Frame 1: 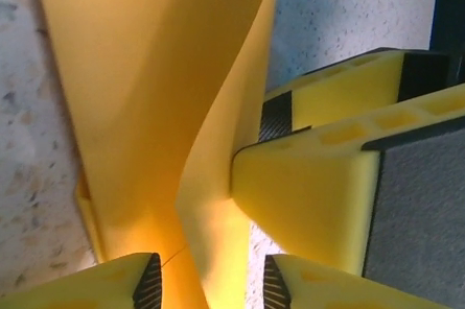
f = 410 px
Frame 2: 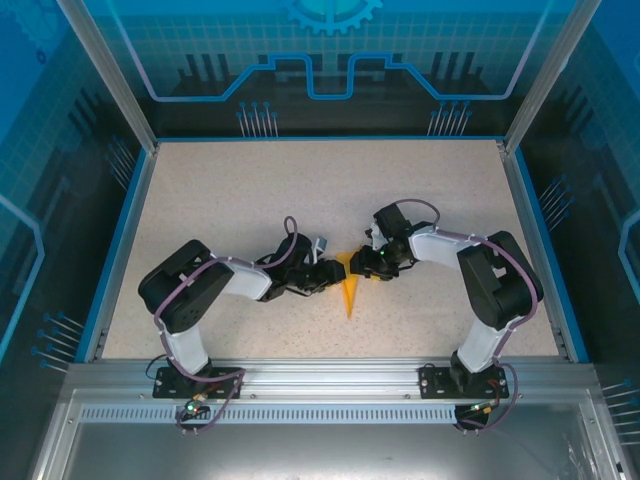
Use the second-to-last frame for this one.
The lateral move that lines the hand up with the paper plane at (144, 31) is 17 millimeters to the left.
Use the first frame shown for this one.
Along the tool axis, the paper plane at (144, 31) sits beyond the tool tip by 30 millimeters.
